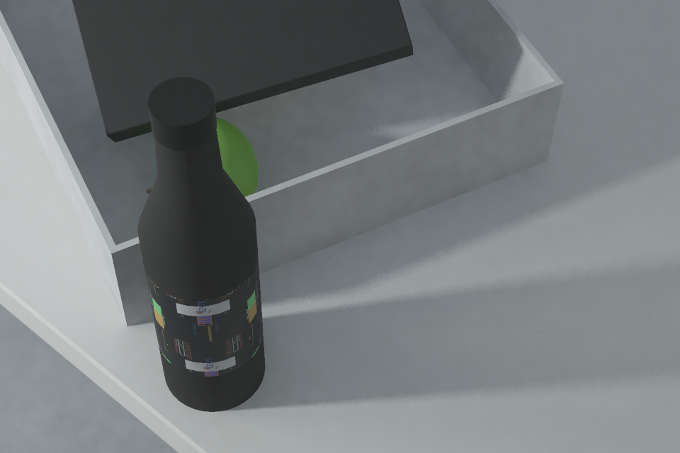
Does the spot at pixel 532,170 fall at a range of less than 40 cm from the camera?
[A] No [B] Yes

[A]

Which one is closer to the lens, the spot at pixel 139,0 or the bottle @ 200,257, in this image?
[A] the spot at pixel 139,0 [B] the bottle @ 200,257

[B]

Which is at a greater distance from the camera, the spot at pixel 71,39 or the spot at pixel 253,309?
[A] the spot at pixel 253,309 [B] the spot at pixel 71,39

[B]

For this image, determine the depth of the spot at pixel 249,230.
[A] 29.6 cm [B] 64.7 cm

[B]

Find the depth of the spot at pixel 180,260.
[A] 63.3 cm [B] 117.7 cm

[A]

